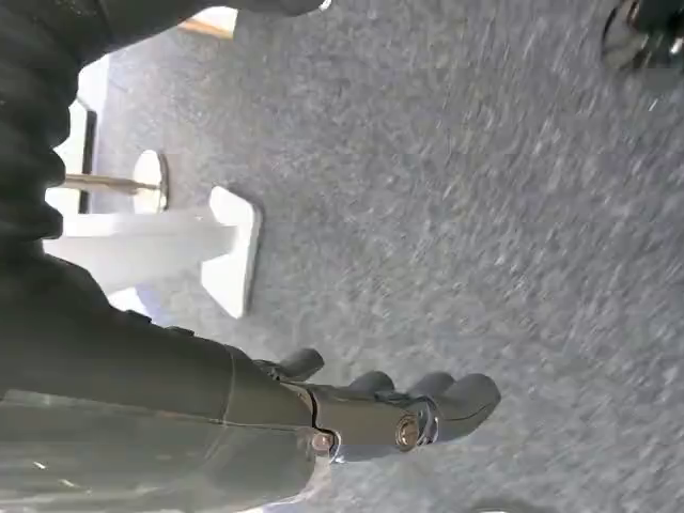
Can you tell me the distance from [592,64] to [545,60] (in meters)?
0.059

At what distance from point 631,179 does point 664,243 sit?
0.243 feet

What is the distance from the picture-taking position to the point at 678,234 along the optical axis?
427 millimetres

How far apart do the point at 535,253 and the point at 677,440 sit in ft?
0.794

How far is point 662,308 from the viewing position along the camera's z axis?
441 mm

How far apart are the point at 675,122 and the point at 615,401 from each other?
0.972 ft

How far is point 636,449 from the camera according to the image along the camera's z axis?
18.37 inches

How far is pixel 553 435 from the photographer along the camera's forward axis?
543mm

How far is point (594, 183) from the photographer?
490 mm

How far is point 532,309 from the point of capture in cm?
55.8

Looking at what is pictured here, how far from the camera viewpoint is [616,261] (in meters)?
0.475

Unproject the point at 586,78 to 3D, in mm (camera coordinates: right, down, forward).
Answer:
(271, -197, 492)

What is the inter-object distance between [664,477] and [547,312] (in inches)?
7.99

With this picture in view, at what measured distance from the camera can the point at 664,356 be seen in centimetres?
44.2

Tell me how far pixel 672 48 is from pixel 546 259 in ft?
0.805

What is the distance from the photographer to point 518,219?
1.861 ft

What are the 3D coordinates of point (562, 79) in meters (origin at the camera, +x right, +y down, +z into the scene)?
(0.254, -0.204, 0.514)

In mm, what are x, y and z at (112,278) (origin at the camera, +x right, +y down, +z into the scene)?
(-450, 43, 942)
